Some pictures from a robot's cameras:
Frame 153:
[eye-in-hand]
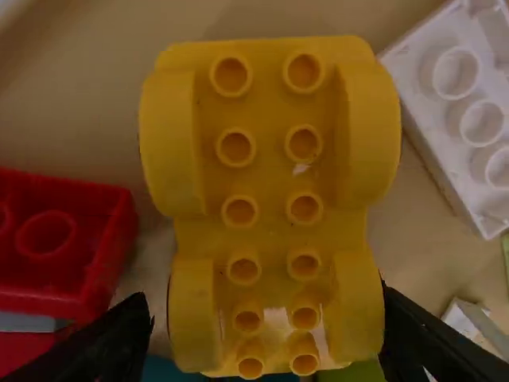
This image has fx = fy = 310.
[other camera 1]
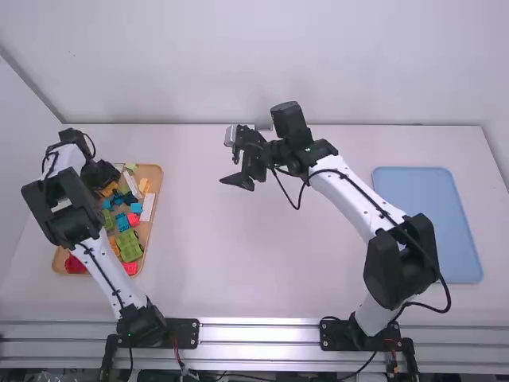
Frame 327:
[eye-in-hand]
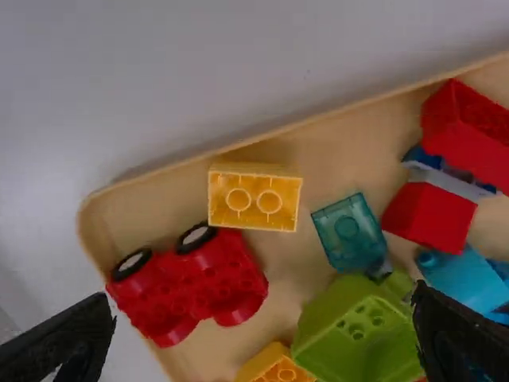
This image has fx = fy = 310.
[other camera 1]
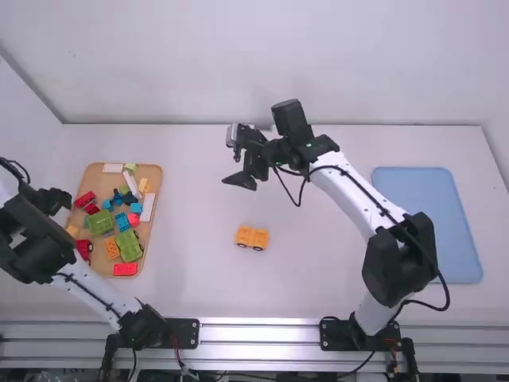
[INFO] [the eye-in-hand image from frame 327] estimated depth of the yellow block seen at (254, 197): 17 cm
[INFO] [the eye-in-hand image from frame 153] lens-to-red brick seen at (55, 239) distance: 8 cm
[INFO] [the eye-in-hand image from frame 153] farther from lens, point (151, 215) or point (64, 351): point (151, 215)
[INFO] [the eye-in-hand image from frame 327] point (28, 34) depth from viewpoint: 16 cm
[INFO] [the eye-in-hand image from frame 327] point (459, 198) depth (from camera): 16 cm
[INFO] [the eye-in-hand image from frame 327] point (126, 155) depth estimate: 19 cm
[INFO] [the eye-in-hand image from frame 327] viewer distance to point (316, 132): 17 cm
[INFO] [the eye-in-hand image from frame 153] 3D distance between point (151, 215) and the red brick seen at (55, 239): 3 cm
